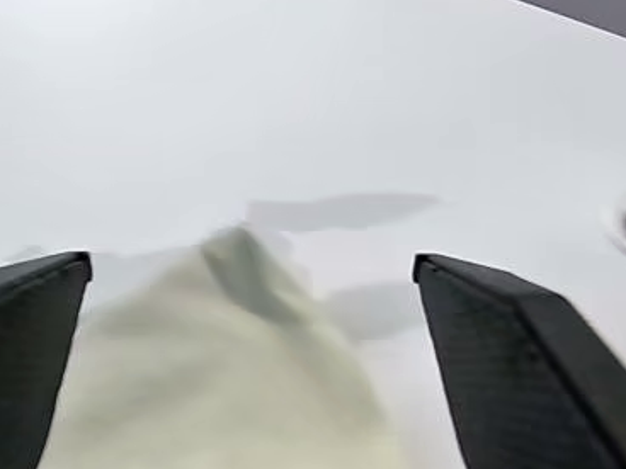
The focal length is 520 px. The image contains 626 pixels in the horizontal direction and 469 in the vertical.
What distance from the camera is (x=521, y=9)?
0.41 meters

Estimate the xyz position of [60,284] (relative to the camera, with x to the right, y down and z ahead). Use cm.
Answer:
(-4.2, 0.8, 8.3)

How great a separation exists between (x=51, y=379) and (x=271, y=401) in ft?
0.40

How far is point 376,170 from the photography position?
0.937ft

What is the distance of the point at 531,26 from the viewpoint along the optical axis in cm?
38.7

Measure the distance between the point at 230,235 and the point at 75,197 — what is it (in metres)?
0.10

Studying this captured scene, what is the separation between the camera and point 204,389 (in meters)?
0.20

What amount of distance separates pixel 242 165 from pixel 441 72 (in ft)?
0.50

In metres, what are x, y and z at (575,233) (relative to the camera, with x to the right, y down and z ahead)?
(0.115, 0.000, 0.242)

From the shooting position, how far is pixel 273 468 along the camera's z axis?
0.17m

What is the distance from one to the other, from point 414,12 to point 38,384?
42.0 centimetres

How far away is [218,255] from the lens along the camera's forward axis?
249 mm

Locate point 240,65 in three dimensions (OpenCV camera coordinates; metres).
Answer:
(-0.055, -0.128, 0.387)

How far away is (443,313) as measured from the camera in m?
0.10

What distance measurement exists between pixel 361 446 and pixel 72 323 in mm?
122

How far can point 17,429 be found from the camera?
0.227 ft

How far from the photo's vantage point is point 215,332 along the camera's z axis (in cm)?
21.6

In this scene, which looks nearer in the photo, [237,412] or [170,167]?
[237,412]

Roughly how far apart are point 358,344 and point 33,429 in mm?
147
